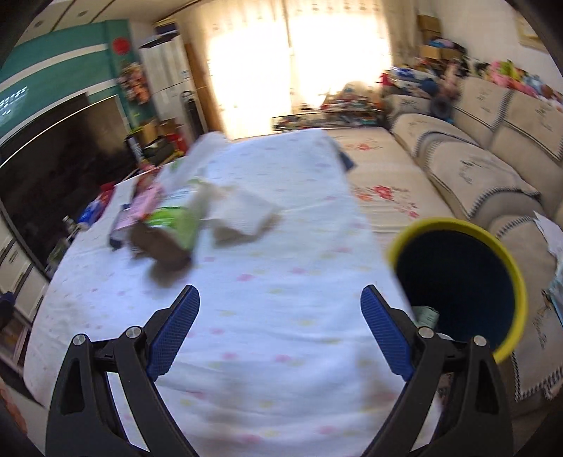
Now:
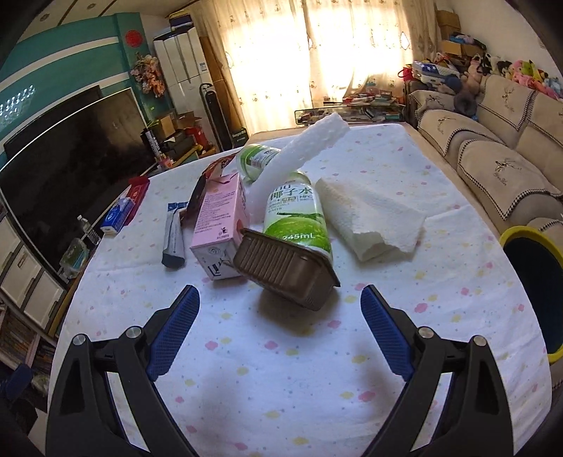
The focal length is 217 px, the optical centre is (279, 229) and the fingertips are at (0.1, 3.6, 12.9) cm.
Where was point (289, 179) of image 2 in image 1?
[186, 184]
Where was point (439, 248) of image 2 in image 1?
[289, 233]
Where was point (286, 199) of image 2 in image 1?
[170, 198]
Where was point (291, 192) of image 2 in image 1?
[177, 193]
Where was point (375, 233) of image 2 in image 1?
[217, 220]
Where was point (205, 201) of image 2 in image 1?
[134, 202]
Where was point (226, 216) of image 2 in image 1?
[138, 211]
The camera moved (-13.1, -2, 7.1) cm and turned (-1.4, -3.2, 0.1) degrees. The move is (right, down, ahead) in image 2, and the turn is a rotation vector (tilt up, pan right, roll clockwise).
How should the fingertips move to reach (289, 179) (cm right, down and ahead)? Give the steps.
In image 1: (186, 184)
Lens distortion: too large to triangulate
Estimated depth ≈ 22.5 cm
Right of the camera = (x - centre x) × depth / focal length = (289 - 279) × 22.5 / 217 = 1.0 cm
Down from the camera = (y - centre y) × depth / focal length = (179 - 229) × 22.5 / 217 = -5.2 cm
Offset = (right, down, depth) - fingertips = (1.0, -5.2, 22.5) - (0.1, 3.6, 12.9) = (0.9, -8.8, 9.6) cm
Is that point where the fingertips would close? no
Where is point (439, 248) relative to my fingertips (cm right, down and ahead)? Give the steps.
In image 1: (289, 233)
Lens distortion: too large to triangulate
Estimated depth ≈ 16.8 cm
Right of the camera ≈ 15.6 cm
Down from the camera ≈ 1.8 cm
Offset = (right, down, depth) - fingertips = (15.6, 1.8, 16.8) - (0.1, 3.6, 12.9) = (15.5, -1.8, 3.9) cm
Is that point where the fingertips would close? no
